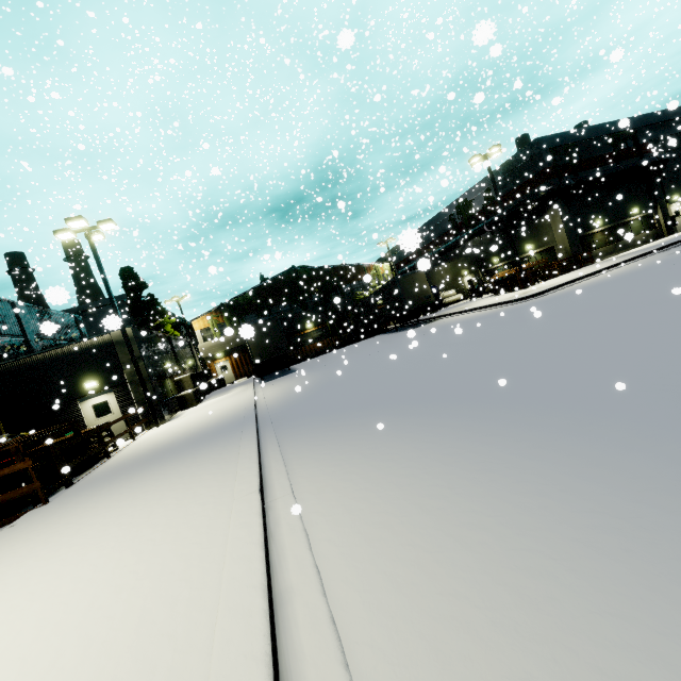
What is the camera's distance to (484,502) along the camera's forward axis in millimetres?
3168

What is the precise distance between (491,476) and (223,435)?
715cm

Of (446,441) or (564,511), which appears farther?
(446,441)

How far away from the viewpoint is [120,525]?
4.99 m

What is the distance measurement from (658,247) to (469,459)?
86.3 ft

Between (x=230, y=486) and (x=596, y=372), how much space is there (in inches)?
233

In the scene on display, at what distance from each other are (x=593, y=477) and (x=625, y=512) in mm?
512

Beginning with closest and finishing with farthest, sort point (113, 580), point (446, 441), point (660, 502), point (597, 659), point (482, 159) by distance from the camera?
point (597, 659), point (660, 502), point (113, 580), point (446, 441), point (482, 159)

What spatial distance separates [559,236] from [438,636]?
32.9 m

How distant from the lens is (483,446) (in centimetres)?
425

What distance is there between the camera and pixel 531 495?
10.0 ft

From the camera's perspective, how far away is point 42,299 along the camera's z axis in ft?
171

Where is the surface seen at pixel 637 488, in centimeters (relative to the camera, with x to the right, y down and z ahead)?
(237, 119, 272)

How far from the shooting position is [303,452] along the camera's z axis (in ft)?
20.8

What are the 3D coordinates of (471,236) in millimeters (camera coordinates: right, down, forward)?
(13737, -10845, 35594)

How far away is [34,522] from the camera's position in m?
6.72

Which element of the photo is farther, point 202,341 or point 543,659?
point 202,341

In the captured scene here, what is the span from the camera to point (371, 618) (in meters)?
2.36

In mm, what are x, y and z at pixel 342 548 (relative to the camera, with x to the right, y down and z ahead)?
(15, 1957, 3203)

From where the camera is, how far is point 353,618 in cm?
240

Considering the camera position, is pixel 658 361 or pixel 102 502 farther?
pixel 102 502

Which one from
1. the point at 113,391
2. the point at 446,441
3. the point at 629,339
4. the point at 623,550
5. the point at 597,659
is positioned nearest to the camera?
the point at 597,659

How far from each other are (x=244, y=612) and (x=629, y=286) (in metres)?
15.5
